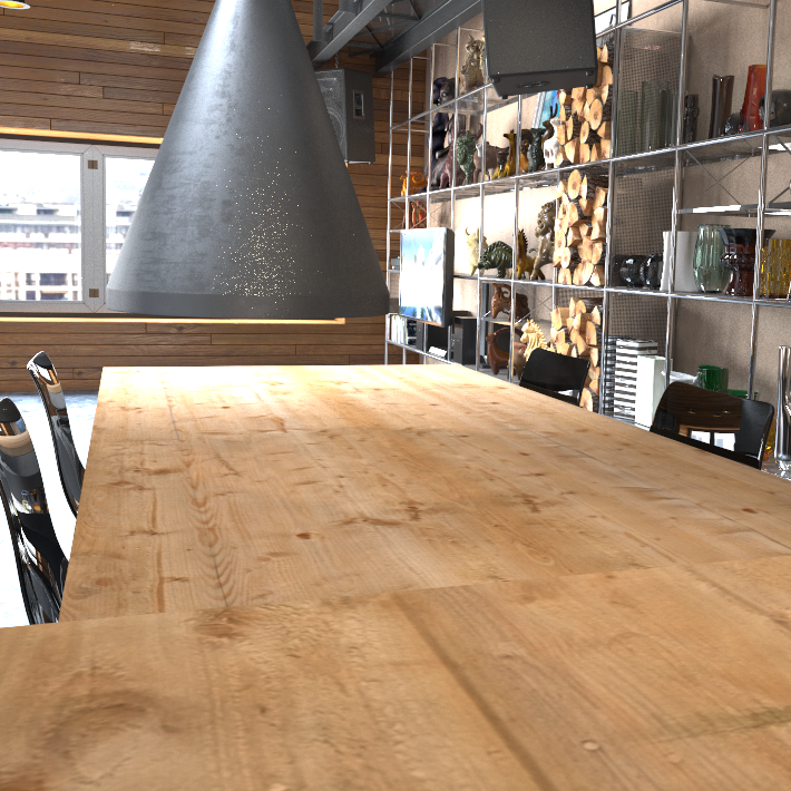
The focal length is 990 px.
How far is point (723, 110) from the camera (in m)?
3.712
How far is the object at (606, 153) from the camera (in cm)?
466.4
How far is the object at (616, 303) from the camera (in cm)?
473.6
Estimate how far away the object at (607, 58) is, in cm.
443.6
